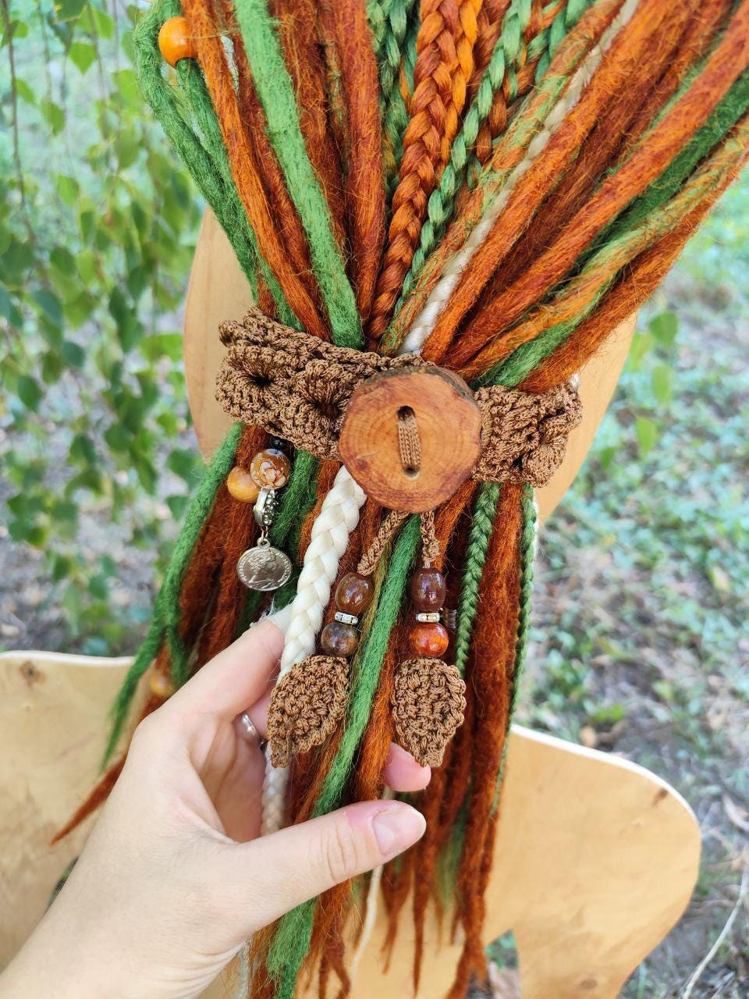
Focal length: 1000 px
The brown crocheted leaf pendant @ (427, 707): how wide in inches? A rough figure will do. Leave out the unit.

1

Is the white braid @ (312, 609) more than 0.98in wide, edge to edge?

no

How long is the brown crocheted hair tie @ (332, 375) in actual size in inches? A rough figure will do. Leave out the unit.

4

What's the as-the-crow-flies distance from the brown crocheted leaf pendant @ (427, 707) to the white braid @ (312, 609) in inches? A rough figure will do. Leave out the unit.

2

